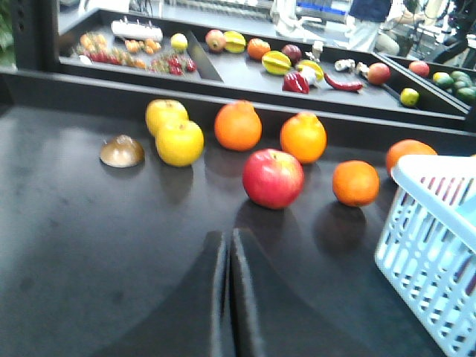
The z-distance from the camera to the basket at (431, 168) is 477 mm.
The loose red apple at (274, 177) is approximately 96 mm in width.
Relative to the camera, the loose red apple at (274, 177) sits at a depth of 547 mm.
